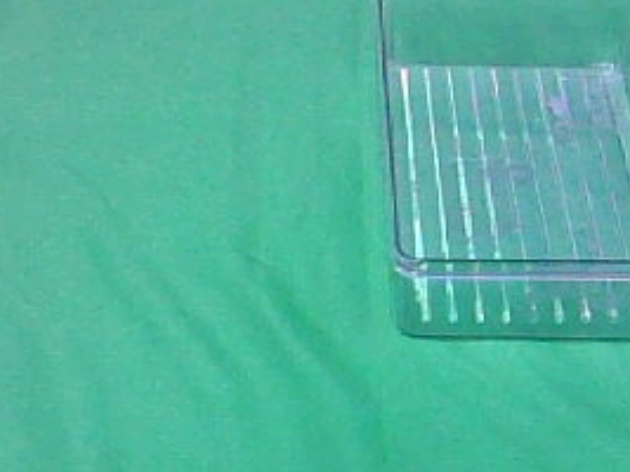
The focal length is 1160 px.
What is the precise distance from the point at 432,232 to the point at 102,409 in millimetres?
163

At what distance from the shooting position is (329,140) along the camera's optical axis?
1.784ft

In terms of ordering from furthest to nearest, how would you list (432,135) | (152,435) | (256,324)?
(432,135)
(256,324)
(152,435)

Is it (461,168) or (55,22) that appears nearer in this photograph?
(461,168)

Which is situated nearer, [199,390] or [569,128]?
[199,390]

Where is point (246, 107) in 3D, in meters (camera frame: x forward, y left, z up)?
(0.559, 0.032, 0.061)

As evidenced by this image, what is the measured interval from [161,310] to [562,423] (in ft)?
0.541

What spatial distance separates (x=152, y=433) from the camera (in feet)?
1.409

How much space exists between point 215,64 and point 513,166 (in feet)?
0.508

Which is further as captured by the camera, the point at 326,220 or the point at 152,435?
the point at 326,220

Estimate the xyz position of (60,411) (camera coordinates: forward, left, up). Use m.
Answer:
(0.435, 0.095, -0.066)

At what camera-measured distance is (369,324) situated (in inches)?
18.45

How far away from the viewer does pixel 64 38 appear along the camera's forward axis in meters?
0.590

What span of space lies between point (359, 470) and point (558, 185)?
0.590 feet

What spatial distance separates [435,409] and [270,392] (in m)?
0.064

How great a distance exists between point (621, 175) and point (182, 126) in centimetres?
20.4

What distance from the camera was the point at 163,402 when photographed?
1.443 ft

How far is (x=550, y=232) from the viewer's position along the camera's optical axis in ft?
1.666

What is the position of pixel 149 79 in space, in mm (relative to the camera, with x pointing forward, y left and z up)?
(570, 80, 75)

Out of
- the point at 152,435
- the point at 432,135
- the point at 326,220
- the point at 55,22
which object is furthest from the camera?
the point at 55,22

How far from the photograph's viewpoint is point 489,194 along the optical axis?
0.522m

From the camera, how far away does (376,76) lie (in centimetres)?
57.7

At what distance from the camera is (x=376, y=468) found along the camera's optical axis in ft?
1.383
